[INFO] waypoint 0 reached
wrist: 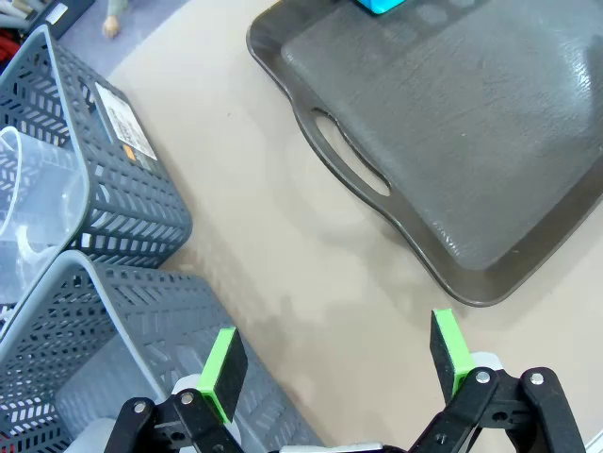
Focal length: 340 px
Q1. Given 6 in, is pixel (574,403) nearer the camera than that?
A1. No.

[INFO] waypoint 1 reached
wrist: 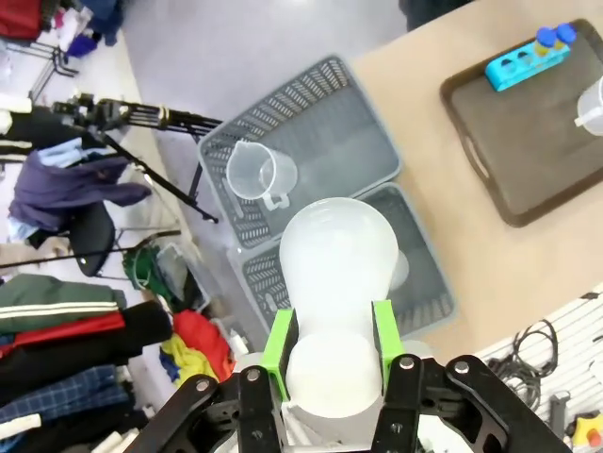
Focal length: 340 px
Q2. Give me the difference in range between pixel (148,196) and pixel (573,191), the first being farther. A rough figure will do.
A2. 57 in.

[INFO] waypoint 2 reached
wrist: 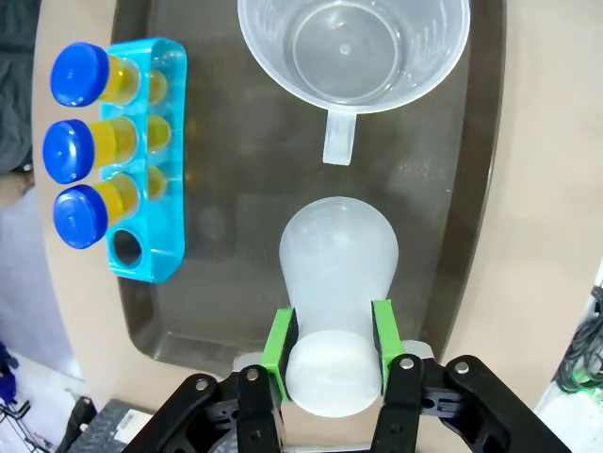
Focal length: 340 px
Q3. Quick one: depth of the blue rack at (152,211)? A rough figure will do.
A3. 9 in.

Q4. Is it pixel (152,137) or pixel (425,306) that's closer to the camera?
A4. Pixel (152,137).

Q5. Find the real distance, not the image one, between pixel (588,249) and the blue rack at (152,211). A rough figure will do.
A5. 15 in.

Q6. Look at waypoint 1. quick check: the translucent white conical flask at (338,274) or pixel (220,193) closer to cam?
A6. The translucent white conical flask at (338,274).

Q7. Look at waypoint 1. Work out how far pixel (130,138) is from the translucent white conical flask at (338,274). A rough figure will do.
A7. 88 in.

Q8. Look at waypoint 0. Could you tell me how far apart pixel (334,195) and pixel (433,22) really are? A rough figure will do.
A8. 7 in.

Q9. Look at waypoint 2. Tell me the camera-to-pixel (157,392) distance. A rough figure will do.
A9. 14 in.

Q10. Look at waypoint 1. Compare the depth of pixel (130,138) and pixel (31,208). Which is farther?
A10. Pixel (130,138).

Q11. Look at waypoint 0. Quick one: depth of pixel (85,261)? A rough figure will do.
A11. 6 in.

